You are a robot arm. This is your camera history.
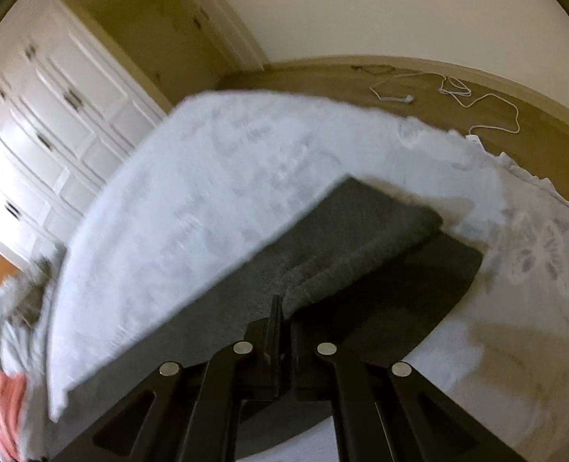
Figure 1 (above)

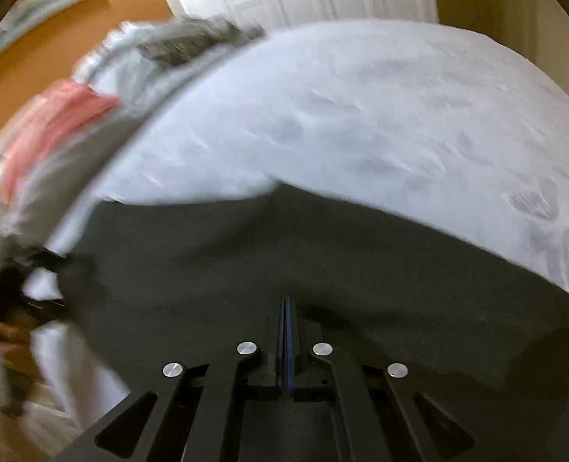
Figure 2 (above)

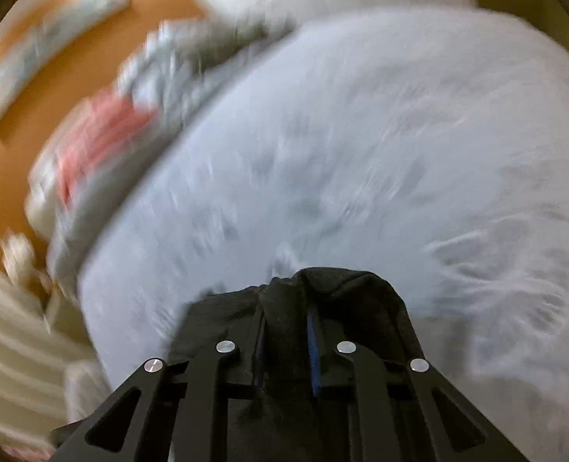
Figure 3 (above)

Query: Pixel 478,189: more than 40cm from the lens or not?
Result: no
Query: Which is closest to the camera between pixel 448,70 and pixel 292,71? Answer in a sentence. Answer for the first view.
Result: It looks like pixel 448,70 is nearer.
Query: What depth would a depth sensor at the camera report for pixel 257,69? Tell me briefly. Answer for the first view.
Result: Close to 265cm.
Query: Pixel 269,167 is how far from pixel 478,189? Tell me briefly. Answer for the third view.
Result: Estimated: 26cm.
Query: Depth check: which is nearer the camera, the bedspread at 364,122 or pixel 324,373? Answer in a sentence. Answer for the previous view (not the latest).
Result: Pixel 324,373 is closer to the camera.
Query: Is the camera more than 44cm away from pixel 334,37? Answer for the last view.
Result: yes
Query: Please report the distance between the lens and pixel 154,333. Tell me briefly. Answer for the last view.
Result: 27cm from the camera.
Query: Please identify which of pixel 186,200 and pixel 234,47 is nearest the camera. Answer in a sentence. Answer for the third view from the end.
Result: Pretty sure it's pixel 186,200.
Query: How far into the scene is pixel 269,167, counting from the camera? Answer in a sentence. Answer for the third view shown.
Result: That's 33cm.
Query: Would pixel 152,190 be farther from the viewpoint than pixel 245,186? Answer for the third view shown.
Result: yes
